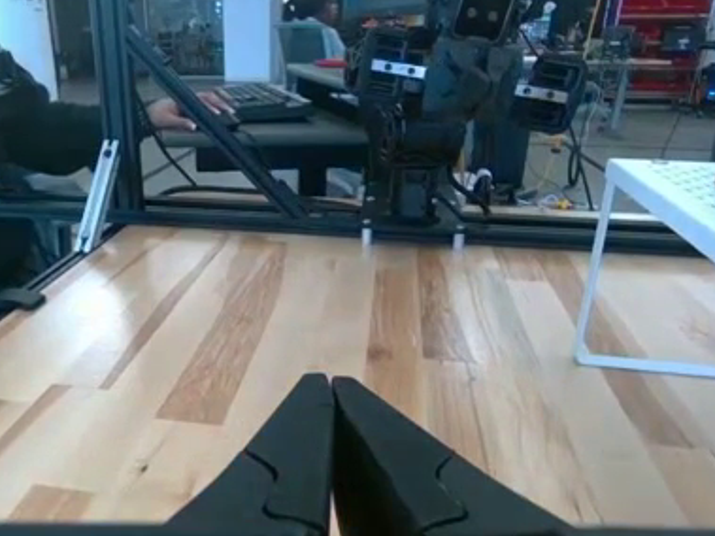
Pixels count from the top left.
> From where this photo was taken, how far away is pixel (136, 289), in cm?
56.7 cm
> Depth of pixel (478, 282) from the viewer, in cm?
62.6 cm
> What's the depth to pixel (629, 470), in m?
0.371 m
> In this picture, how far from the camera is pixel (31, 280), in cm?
57.3 cm
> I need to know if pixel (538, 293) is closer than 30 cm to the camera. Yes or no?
no
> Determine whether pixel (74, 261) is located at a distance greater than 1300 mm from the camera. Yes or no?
no
